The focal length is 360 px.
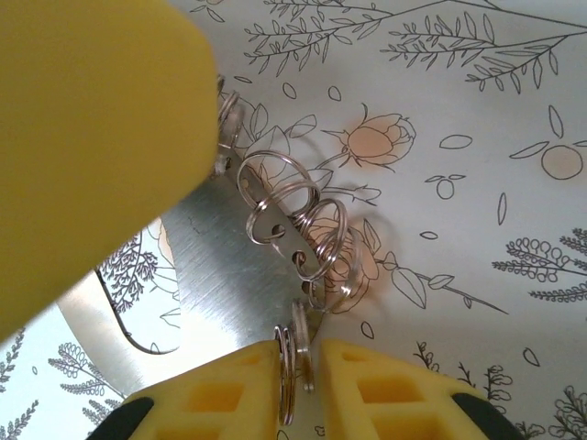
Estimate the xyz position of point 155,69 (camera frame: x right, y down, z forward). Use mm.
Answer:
(-12, -13, 31)

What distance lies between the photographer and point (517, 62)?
99 millimetres

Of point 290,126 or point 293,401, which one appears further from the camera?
point 290,126

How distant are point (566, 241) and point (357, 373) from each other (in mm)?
61

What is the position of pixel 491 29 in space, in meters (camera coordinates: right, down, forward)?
(0.057, -0.056, 0.104)

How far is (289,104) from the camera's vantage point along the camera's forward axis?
4.64 inches

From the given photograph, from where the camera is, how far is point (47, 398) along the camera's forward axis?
4.65 inches

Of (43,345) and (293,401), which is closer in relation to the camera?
(293,401)

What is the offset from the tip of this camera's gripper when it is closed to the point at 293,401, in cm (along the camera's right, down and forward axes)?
(-0.2, 1.2, 0.0)

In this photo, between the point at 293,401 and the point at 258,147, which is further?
the point at 258,147

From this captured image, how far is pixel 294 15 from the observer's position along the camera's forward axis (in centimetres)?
12.6

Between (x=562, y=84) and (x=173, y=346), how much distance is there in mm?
133

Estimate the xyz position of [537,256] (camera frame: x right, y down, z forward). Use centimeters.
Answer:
(5.9, 0.9, 8.7)

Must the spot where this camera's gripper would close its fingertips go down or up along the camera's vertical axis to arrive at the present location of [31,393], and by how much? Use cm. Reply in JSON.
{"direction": "down", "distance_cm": 2.4}

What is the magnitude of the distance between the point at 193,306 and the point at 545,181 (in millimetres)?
104

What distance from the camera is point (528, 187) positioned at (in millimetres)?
91

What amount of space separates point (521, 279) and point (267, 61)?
103mm

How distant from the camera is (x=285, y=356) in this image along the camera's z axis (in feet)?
0.312

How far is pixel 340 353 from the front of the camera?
8.1cm

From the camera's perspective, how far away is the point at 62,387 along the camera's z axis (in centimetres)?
11.7

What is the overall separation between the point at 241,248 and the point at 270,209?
0.049ft

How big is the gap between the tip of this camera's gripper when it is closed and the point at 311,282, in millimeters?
20

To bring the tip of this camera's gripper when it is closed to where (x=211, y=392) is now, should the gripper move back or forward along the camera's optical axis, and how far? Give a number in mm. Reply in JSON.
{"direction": "back", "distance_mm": 21}

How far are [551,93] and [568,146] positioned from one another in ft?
0.052

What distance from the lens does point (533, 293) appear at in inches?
3.35
